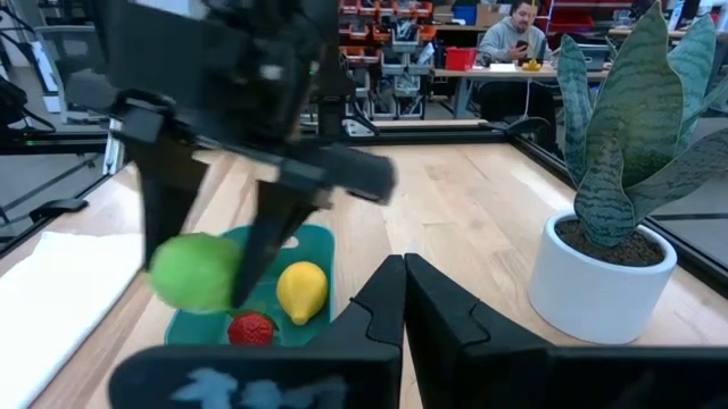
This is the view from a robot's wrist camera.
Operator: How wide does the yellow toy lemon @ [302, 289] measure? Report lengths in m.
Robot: 0.044 m, roughly.
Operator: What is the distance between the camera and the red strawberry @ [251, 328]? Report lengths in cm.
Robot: 27.7 cm.
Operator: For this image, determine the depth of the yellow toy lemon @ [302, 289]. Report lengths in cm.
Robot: That's 30.0 cm.
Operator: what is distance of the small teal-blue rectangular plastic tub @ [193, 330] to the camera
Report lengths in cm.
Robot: Estimated at 27.7 cm.
